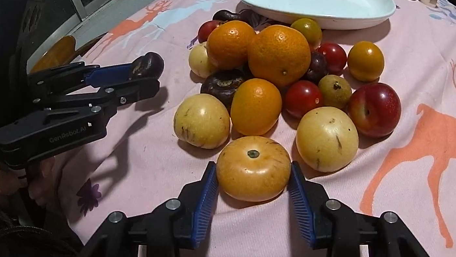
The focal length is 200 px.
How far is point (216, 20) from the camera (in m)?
0.21
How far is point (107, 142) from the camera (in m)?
0.16
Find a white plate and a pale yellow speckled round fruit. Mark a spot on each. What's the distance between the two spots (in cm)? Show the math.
White plate: at (340, 2), depth: about 28.0 cm
Pale yellow speckled round fruit: at (201, 119), depth: about 12.5 cm
Offset across the image: about 26.8 cm
Depth offset = 28.0 - 12.5 = 15.5 cm
Straight-line distance = sqrt(offset across the image^2 + depth offset^2) = sqrt(26.8^2 + 15.5^2) = 31.0 cm
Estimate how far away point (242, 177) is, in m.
0.10
